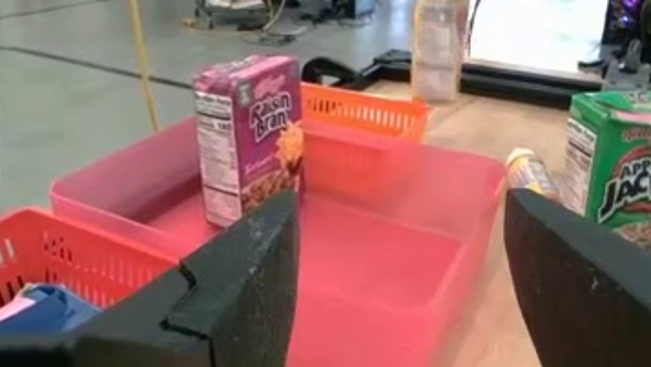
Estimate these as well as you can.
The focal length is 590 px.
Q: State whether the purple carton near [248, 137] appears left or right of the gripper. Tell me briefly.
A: Left, as far as I can tell.
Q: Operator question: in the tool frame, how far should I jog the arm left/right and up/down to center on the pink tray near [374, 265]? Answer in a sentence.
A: It's 0.010 m right and 0.186 m down.
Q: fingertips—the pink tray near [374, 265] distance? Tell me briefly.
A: 0.309 m, roughly.
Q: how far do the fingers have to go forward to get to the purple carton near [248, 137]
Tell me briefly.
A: About 0.274 m along the axis.
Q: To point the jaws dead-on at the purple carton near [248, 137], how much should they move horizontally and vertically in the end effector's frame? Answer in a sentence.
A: Go 0.076 m left and 0.102 m down.
